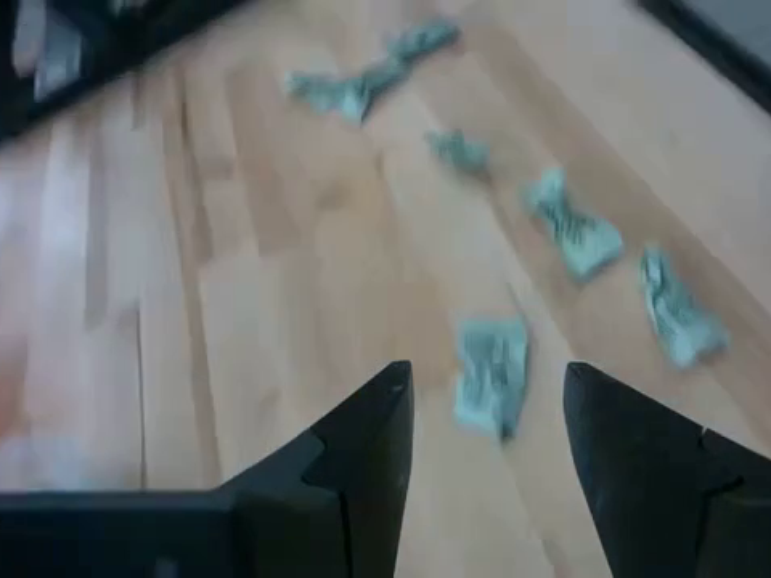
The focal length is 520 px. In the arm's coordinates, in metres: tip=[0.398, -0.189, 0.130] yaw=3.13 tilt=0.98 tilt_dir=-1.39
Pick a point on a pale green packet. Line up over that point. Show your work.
Pale green packet: at (689, 331)
Going straight down, the gripper lands at: (550, 505)
Gap right in the picture ~ 0.063 m
Gap up in the picture ~ 0.058 m
Picture right, in the arm's axes = (cos(yaw), sin(yaw)) = (cos(3.13), sin(3.13)) = (-1.000, 0.012)
Picture up, in the arm's axes = (-sin(yaw), cos(yaw)) = (-0.012, -1.000)
Move = gap right * picture right + gap up * picture up = 0.063 * (-1.000, 0.012) + 0.058 * (-0.012, -1.000) = (-0.064, -0.057) m
New position = tip + move = (0.398, -0.189) + (-0.064, -0.057) = (0.334, -0.246) m
Distance to move = sqrt((-0.064)**2 + (-0.057)**2) = 0.086 m
Lined up to begin with (within 0.02 m)? 0.086 >= 0.02, so no
